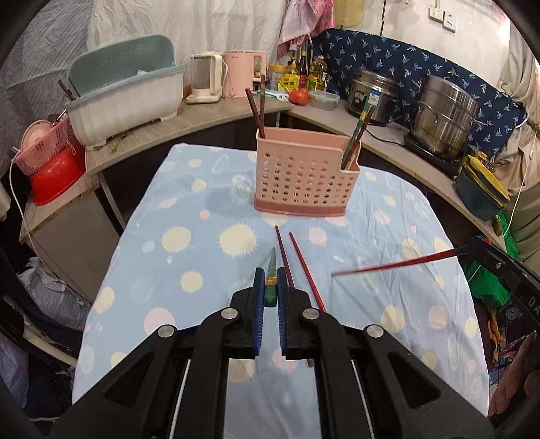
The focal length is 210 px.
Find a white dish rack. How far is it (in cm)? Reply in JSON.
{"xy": [125, 94], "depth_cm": 39.5}
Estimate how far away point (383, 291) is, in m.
0.289
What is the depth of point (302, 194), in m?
0.366
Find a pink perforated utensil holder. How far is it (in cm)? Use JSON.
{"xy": [305, 175], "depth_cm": 33.7}
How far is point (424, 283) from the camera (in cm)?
29.3
